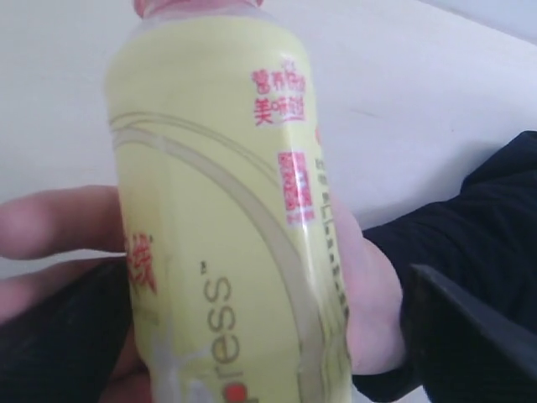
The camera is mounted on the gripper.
| estimated depth of the yellow red-capped bottle at column 227, row 210 | 8.7 centimetres |
| claw alignment to the yellow red-capped bottle at column 227, row 210 | left by 1.0 centimetres / up by 3.6 centimetres |
